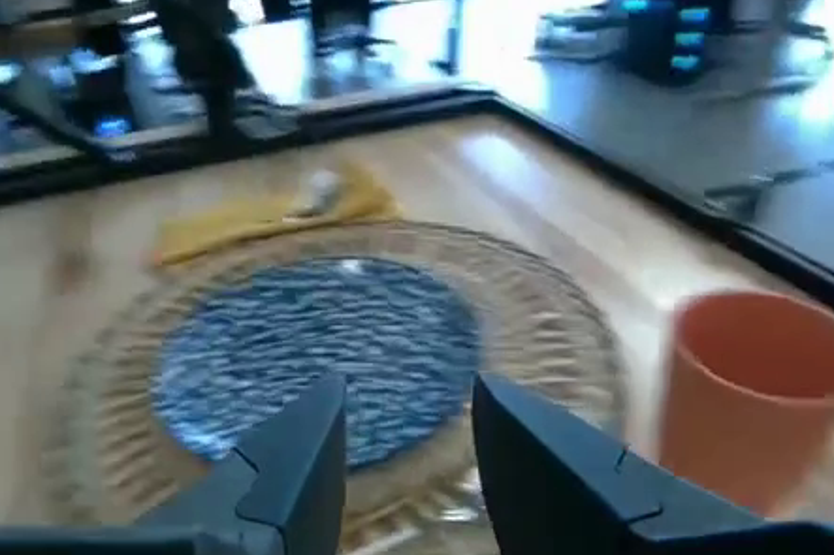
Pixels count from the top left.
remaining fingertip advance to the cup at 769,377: 0.16 m
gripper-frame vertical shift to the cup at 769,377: Down by 0.08 m
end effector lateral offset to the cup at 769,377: Right by 0.18 m
